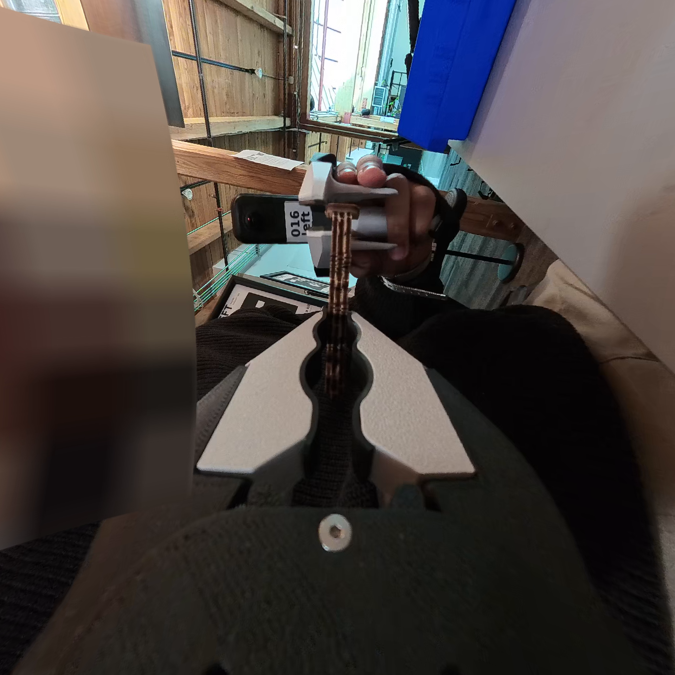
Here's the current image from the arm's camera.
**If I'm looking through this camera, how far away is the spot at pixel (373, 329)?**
114 mm

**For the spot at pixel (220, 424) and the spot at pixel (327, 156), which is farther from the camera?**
the spot at pixel (327, 156)

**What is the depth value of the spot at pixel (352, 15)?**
4676 mm

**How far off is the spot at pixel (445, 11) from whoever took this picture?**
337 mm

